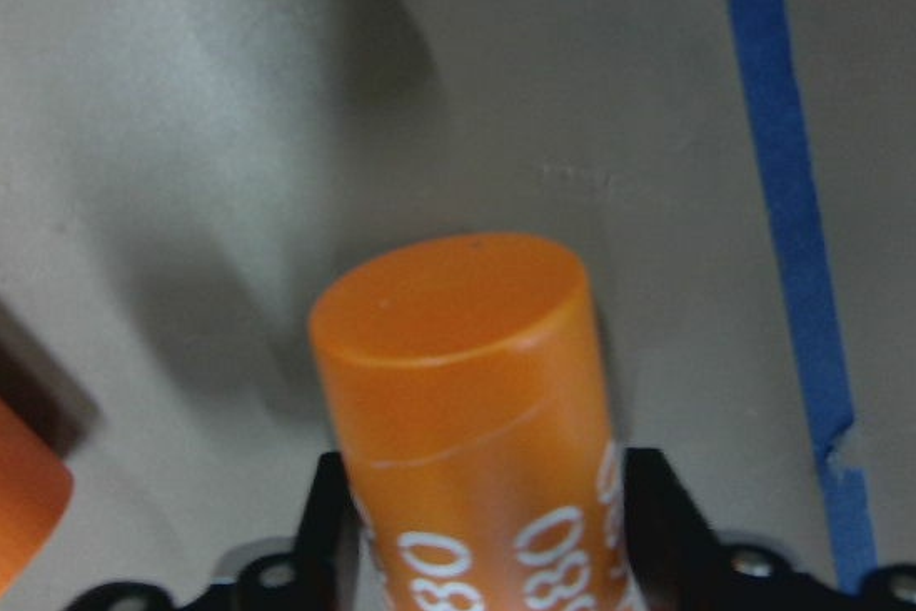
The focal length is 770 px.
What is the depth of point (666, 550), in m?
0.12
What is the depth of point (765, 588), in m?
0.11
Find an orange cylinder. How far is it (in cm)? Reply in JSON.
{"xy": [454, 346], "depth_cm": 10.8}
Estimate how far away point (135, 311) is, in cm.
15.0
